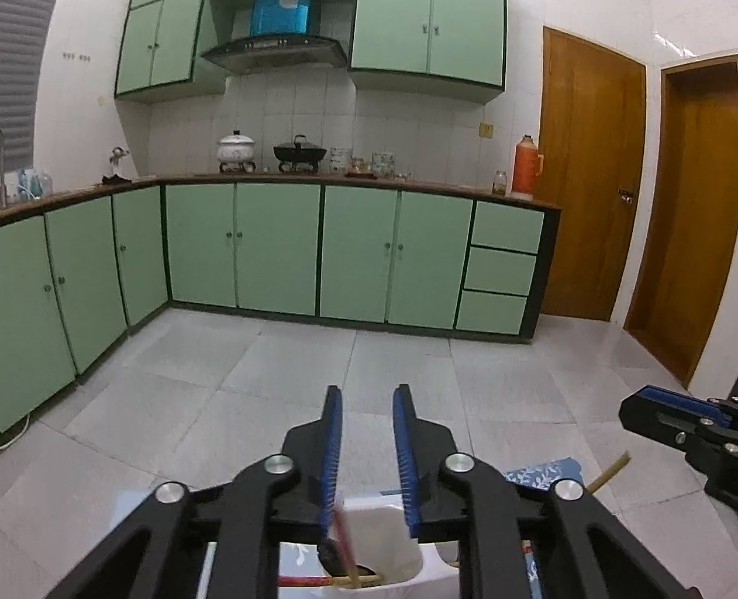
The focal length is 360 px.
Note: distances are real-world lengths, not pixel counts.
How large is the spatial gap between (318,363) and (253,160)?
1240mm

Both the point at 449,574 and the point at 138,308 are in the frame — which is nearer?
the point at 449,574

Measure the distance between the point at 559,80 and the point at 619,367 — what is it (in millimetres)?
1858

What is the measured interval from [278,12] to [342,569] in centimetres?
232.4

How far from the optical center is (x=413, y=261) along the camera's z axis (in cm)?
176.7

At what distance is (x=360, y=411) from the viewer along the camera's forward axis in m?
1.30

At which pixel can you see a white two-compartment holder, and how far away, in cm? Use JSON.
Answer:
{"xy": [374, 594], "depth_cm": 17.9}

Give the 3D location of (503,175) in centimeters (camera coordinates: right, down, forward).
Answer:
(68.7, -63.5, 166.9)

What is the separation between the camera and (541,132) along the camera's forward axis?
1.95 meters

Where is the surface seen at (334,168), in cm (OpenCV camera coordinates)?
(-17.4, -67.3, 174.4)

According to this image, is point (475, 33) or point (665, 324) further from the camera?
point (665, 324)

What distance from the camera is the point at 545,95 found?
1848mm

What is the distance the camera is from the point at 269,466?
0.261ft

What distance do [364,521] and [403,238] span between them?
156.9 cm

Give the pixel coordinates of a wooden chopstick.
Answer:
(610, 473)

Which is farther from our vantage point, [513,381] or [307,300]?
[307,300]

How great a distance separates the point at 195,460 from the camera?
0.96m

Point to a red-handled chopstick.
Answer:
(345, 540)

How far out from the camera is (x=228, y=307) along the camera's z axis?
1.96 metres

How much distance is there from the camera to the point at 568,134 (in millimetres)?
1929
